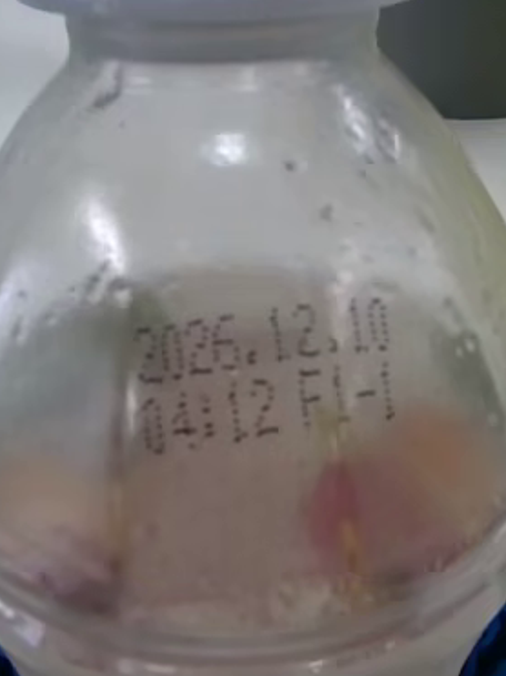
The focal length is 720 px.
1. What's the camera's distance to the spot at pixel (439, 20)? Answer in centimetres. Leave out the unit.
42.2
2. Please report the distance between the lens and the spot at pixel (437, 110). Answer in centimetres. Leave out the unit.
46.0
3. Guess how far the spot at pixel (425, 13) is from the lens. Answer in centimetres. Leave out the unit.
42.3
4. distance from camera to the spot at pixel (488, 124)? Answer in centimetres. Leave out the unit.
46.0
